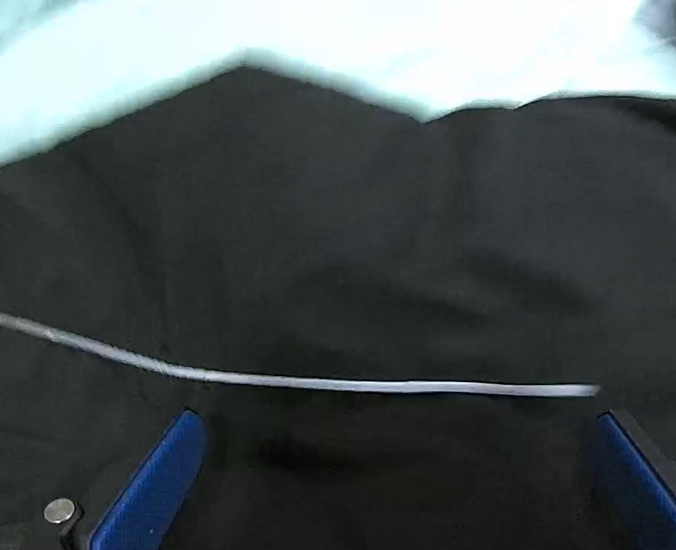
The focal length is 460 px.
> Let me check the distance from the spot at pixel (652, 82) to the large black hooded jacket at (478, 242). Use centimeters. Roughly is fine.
About 18 cm
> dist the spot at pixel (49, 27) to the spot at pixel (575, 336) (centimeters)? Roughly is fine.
About 68 cm
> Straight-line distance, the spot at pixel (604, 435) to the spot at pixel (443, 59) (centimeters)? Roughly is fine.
About 21 cm
